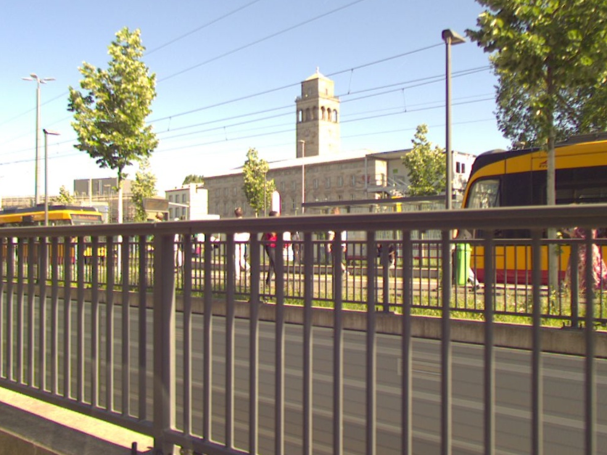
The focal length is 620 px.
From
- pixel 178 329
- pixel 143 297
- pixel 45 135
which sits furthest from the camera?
pixel 45 135

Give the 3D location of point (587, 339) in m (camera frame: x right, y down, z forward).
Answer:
(3.04, 1.17, 6.77)

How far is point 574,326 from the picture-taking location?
7.20 metres

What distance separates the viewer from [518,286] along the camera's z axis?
45.1 ft

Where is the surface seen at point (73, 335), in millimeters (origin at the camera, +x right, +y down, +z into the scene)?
(-5006, 2285, 13143)

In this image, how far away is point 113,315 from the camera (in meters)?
12.3

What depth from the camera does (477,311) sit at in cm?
787

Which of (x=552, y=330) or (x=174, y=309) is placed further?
(x=174, y=309)

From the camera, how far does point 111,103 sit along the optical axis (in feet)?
50.0

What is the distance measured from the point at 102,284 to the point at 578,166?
405 inches

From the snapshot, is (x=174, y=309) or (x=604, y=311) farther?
(x=174, y=309)

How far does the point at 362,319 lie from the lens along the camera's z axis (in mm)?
8592

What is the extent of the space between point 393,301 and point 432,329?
37.2 inches

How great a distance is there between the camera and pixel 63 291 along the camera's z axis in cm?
1362

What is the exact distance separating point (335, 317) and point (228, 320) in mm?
2044

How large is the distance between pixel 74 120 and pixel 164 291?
5.80 m

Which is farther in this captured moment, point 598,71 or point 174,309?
point 174,309

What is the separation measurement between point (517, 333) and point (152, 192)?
35293 millimetres

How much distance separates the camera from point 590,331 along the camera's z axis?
22.7 feet

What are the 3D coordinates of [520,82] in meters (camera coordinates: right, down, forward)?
(2.91, -1.89, 8.43)

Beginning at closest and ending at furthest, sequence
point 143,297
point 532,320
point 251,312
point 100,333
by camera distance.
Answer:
point 532,320, point 251,312, point 143,297, point 100,333

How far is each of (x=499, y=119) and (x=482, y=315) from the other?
45207mm

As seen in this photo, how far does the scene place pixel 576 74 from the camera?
339 inches
